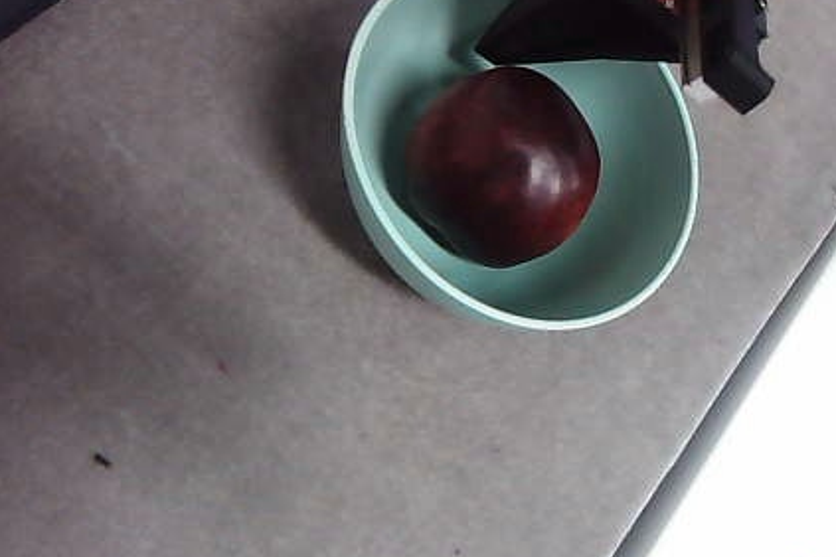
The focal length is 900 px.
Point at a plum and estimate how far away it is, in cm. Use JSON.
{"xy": [502, 166], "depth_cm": 27.1}
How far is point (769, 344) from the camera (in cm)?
38.2
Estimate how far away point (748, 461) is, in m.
0.364
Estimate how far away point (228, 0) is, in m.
0.299
